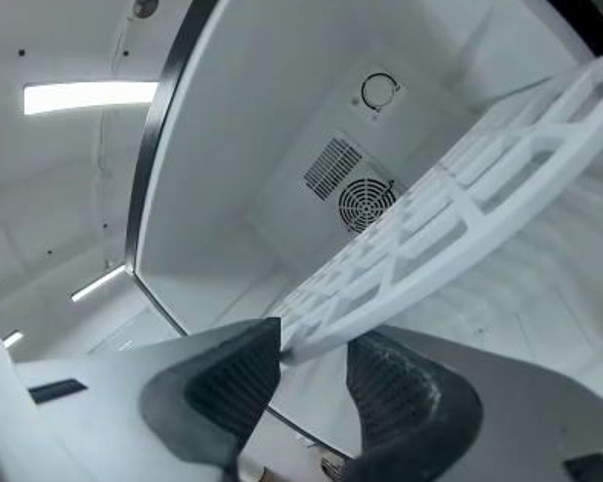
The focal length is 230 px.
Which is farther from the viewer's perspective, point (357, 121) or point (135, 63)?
point (135, 63)

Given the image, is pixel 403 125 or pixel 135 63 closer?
pixel 403 125

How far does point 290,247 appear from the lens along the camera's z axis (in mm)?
391

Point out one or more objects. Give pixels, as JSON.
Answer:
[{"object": "shelf", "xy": [492, 171]}]

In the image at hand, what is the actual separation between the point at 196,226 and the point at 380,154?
0.245 m

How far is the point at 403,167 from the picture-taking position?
25.9 cm

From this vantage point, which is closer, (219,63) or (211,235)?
(219,63)

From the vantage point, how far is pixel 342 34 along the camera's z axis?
162 mm

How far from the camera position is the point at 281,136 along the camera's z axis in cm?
26.0

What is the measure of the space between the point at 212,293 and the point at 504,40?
0.357m

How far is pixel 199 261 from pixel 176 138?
204 mm

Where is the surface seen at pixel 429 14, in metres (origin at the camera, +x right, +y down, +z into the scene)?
(0.075, -0.132, 0.084)

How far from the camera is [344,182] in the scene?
12.00 inches

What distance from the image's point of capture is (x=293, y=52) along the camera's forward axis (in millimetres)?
146

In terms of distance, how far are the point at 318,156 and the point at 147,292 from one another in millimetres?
283

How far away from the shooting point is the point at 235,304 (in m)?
0.306

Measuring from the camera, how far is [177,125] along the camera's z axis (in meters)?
0.131

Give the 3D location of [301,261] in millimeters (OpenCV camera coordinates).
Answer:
(0, 35, 394)
